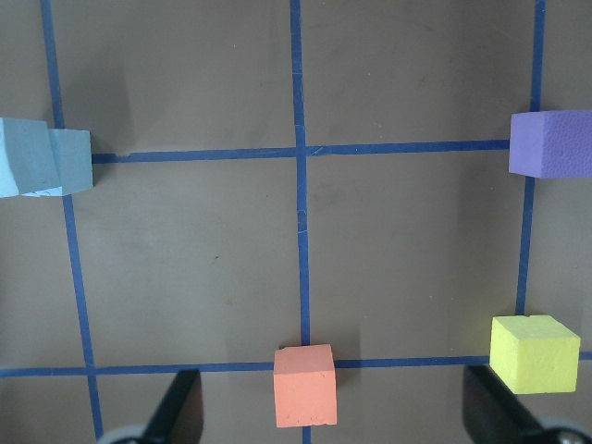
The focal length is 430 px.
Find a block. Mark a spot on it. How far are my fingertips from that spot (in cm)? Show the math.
Where the fingertips would meet: at (329, 376), depth ≈ 16.0 cm
Block: at (305, 388), depth ≈ 42.6 cm
Ahead = object depth − fingertip depth = 42.6 − 16.0 = 26.6 cm
Right of the fingertips ≈ -0.4 cm
Down from the fingertips ≈ 10.8 cm
Straight-line distance = √(ahead² + right² + down²) = √(26.6² + (-0.4)² + 10.8²) = 28.7 cm
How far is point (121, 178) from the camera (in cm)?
44.7
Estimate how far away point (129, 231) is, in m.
0.46
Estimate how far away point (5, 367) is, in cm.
48.7
